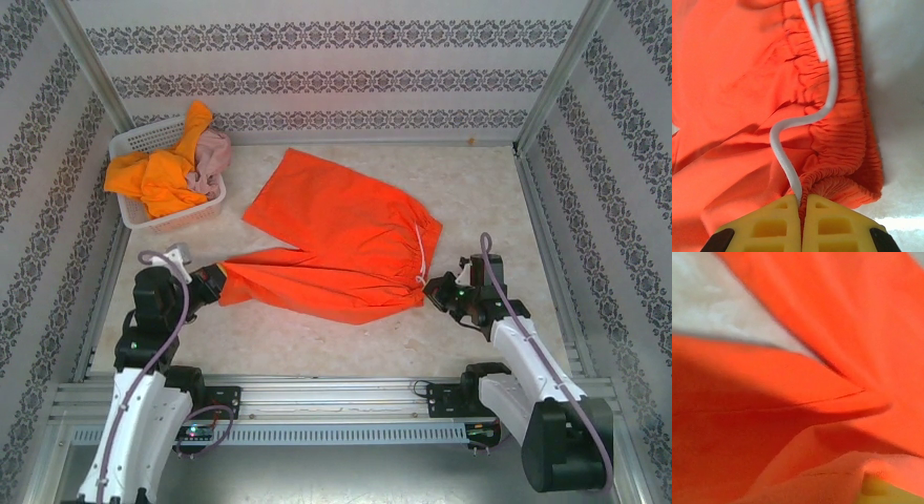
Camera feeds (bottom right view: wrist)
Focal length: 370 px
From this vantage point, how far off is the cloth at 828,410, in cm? 32.2
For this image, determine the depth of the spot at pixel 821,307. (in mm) 379
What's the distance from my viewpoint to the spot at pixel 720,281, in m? 0.332
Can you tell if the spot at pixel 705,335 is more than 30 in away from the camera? No.
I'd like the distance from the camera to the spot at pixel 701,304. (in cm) 31.2
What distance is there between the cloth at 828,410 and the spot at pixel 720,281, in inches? 5.8
